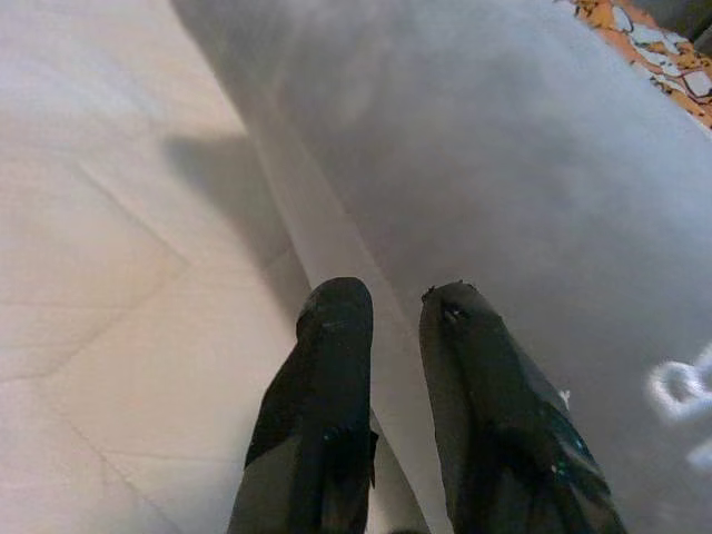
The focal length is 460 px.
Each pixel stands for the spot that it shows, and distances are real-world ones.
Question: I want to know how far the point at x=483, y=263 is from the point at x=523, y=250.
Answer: About 0.012m.

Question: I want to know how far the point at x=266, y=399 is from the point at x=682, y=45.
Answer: About 1.220m.

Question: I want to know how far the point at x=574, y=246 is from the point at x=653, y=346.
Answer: About 0.035m.

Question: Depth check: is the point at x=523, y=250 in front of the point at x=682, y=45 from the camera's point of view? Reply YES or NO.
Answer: YES.

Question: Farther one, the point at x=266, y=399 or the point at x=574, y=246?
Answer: The point at x=574, y=246.

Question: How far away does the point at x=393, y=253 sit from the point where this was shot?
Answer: About 0.167m.

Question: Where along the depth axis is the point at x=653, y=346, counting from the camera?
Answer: About 0.118m.

